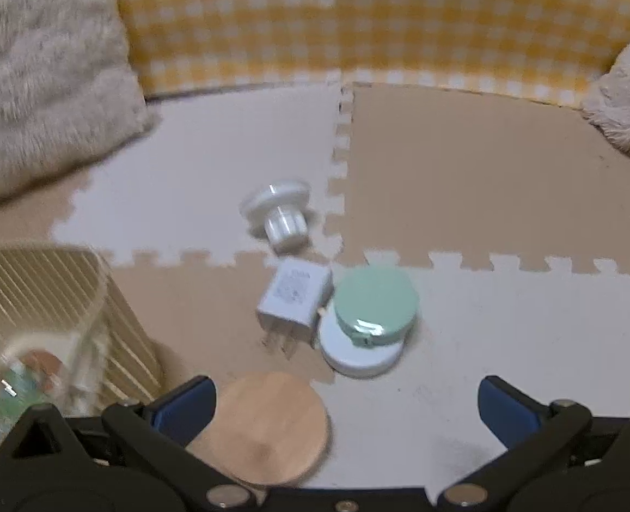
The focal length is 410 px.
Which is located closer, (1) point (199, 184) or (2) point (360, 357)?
(2) point (360, 357)

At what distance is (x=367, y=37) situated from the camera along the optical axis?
426 mm

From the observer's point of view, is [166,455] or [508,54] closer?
[166,455]

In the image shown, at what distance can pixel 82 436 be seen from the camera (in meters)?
0.07

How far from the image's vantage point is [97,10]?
0.34 meters

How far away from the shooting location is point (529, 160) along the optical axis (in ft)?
1.20

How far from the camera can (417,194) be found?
0.34 metres

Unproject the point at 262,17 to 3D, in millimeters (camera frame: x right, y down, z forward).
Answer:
(-66, -278, 411)

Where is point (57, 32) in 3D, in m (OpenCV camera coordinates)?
(-0.279, -0.240, 0.319)

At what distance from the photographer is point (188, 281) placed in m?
0.30

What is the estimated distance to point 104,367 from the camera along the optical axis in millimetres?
165

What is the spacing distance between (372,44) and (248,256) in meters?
0.31

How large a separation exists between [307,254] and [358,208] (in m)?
0.06

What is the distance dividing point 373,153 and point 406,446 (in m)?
0.27

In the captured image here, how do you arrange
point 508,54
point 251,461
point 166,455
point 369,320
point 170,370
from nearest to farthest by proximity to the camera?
point 166,455 → point 251,461 → point 369,320 → point 170,370 → point 508,54

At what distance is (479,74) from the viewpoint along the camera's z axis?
45.0cm

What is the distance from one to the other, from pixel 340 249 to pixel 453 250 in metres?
0.09

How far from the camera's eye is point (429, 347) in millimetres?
243

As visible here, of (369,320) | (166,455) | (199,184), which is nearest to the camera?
(166,455)

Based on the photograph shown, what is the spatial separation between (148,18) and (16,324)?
380mm

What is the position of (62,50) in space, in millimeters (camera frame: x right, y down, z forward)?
(-273, -220, 329)

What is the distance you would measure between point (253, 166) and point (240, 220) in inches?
3.01
